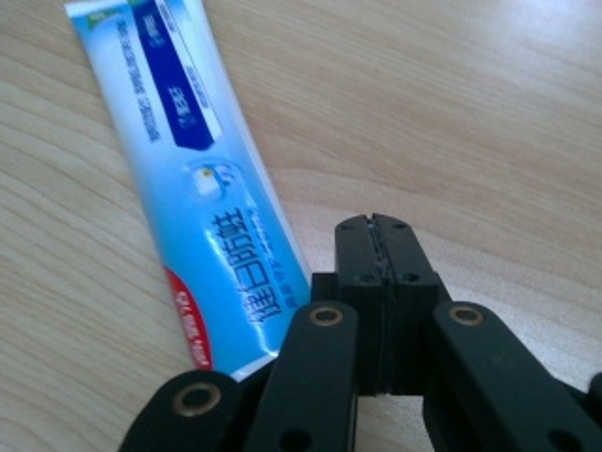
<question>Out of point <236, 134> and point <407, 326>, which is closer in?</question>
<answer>point <407, 326></answer>
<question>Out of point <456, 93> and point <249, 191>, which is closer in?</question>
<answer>point <249, 191></answer>
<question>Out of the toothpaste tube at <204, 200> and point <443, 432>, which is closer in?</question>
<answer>point <443, 432></answer>
